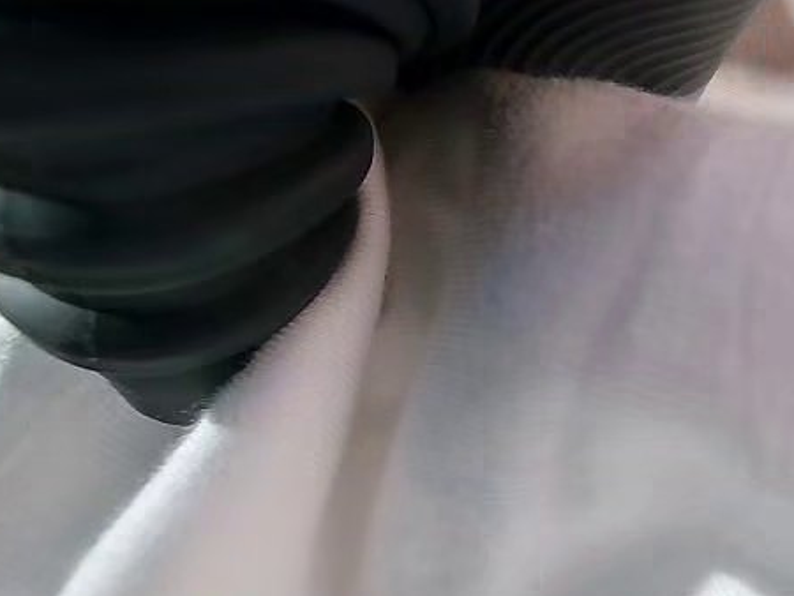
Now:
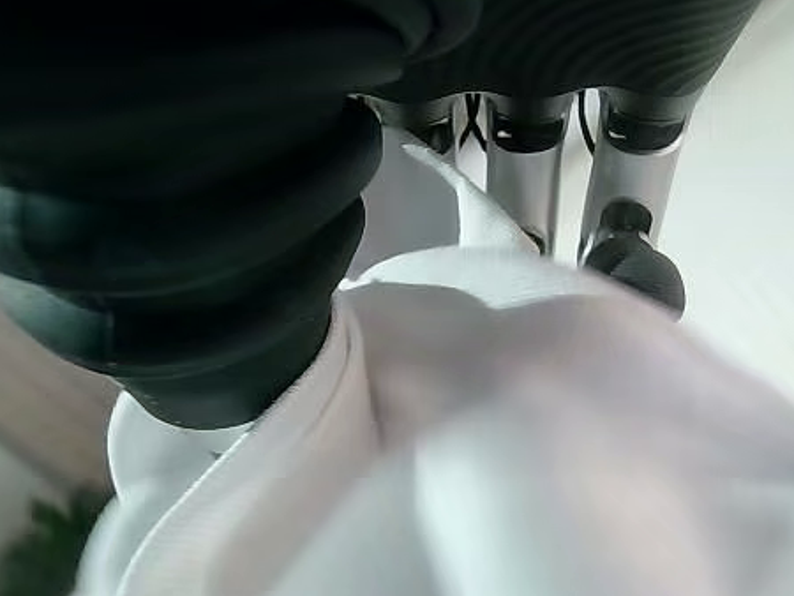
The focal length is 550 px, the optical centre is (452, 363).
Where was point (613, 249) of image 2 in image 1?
out of view
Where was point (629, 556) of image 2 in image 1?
out of view
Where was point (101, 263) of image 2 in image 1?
on the gripper
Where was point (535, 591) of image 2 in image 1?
out of view
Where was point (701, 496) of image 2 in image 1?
out of view
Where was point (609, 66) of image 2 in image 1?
on the gripper
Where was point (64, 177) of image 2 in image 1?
on the gripper
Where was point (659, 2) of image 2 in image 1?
on the gripper
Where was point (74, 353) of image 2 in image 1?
on the gripper
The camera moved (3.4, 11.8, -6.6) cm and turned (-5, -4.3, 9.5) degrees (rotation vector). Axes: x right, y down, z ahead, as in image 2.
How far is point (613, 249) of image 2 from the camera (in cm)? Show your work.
In image 1: out of view, so can't triangulate
Estimated depth ≈ 12.2 cm
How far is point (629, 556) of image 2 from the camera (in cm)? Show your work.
In image 1: out of view, so can't triangulate
Estimated depth ≈ 9.7 cm
